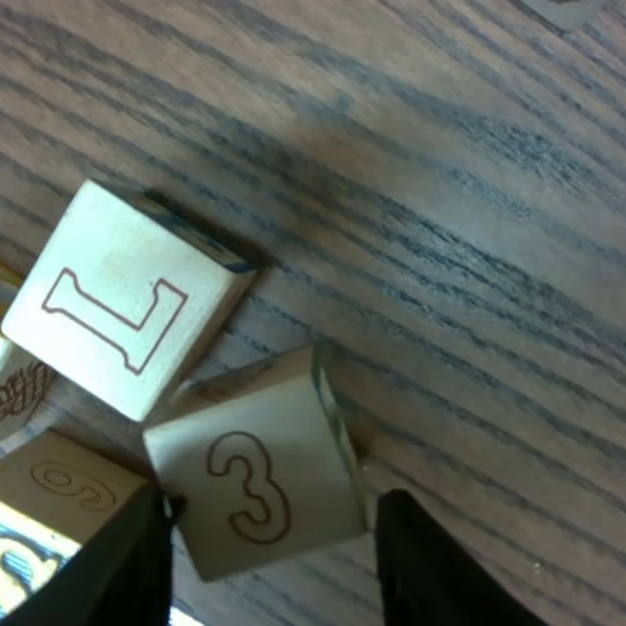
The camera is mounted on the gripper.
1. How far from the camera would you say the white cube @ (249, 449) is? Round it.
9 cm
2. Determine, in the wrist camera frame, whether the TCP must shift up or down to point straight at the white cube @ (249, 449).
up
